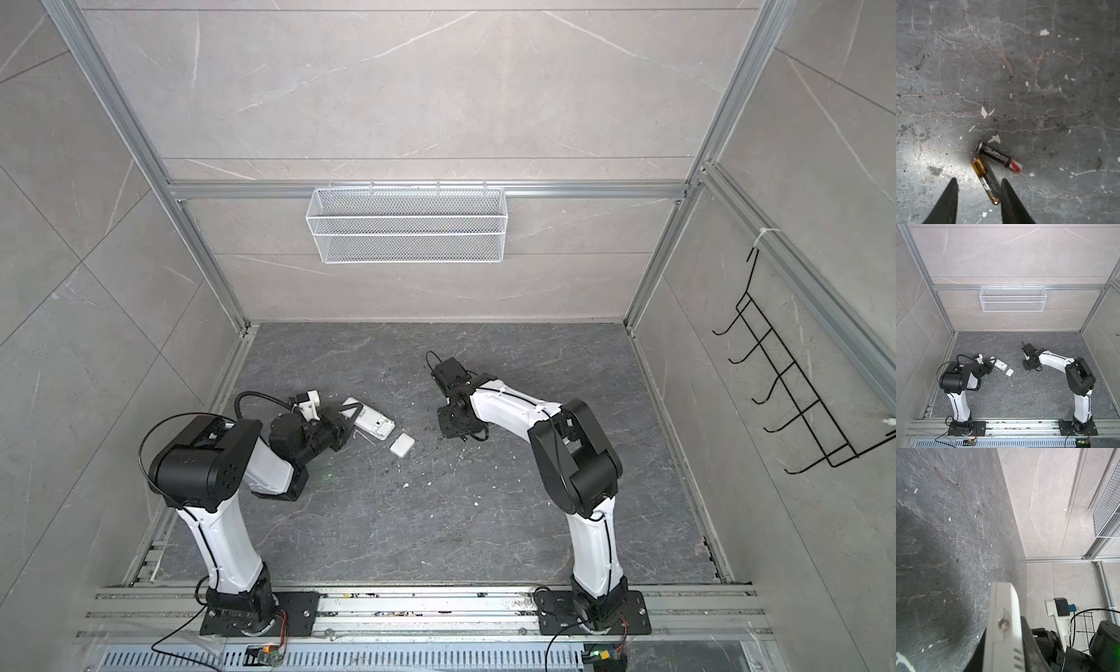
(1) The spot at pixel [1064, 144] or the spot at pixel [947, 12]: which one is nearer the camera?
Solution: The spot at pixel [947, 12].
(2) How far does the camera sit from the red-ended battery located at [998, 157]?
Solution: 10.9 centimetres.
(3) Which sits further from the lens, the spot at pixel [918, 60] or the spot at pixel [1108, 129]?
Solution: The spot at pixel [1108, 129].
(4) Let me know the depth of the gold-ended battery located at [985, 181].
Solution: 11.0 centimetres.
(5) The gold-ended battery located at [985, 181] from the red-ended battery located at [998, 157], distance?
Solution: 2.5 centimetres.
(6) In this picture, how far from the camera is the spot at pixel [995, 155]?
Solution: 10.9 centimetres.
(7) What's the distance to the spot at pixel [975, 86] from the camera position?
Solution: 10.4 centimetres.
(8) How far is it from the spot at pixel [975, 86] over to the spot at pixel [947, 12]?
Solution: 6.0 centimetres.
